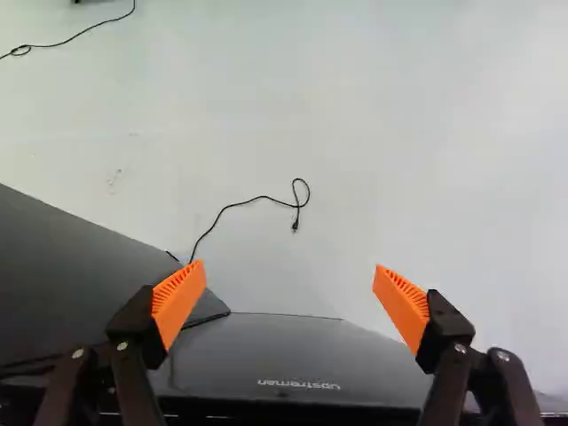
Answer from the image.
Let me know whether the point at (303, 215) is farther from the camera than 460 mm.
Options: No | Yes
Yes
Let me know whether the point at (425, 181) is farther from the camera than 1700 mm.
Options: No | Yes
No
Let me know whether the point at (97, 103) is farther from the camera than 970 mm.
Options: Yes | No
Yes
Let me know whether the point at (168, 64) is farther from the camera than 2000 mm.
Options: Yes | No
No
